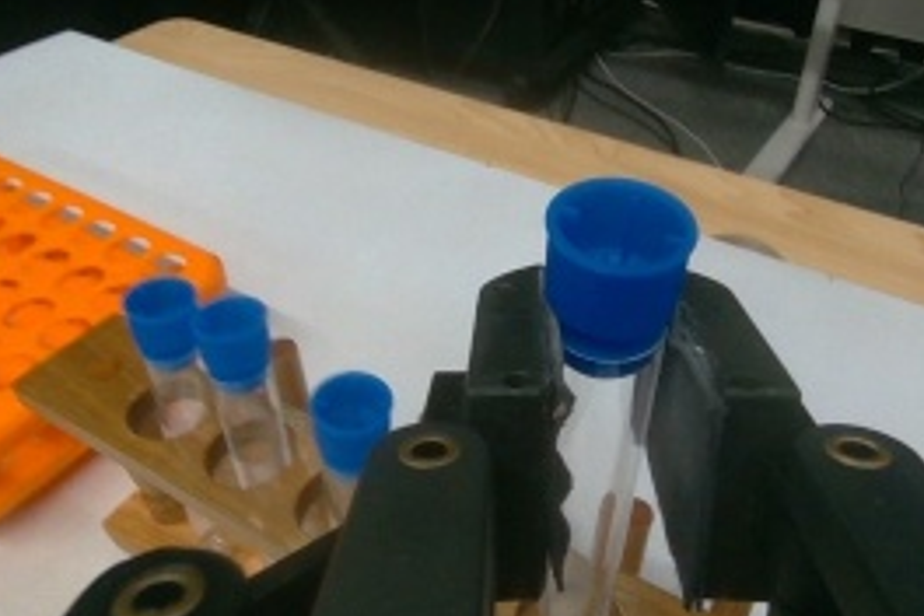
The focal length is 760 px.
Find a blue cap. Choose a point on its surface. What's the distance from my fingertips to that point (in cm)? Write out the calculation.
Where the fingertips would meet: at (583, 337), depth ≈ 11.2 cm
Blue cap: at (351, 397), depth ≈ 15.4 cm
Ahead = object depth - fingertip depth = 15.4 - 11.2 = 4.2 cm
Right of the fingertips ≈ -4.3 cm
Down from the fingertips ≈ 1.5 cm
Distance = √(ahead² + right² + down²) = √(4.2² + (-4.3)² + 1.5²) = 6.2 cm
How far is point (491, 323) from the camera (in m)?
0.086
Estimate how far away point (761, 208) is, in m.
0.451
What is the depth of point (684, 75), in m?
1.938
